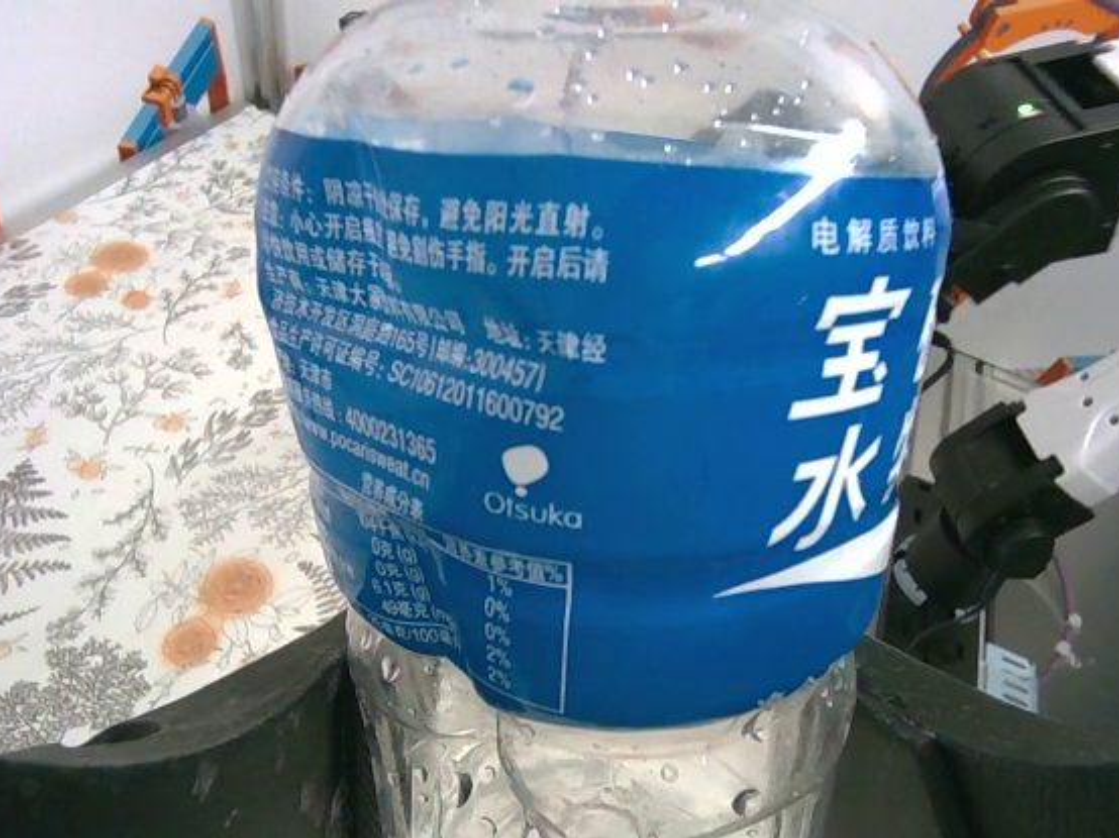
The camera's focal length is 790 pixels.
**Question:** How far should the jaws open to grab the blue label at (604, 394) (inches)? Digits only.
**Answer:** 2.2

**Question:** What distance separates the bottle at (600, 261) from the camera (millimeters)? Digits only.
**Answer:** 55

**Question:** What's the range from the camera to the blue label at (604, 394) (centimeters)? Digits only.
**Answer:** 5.8

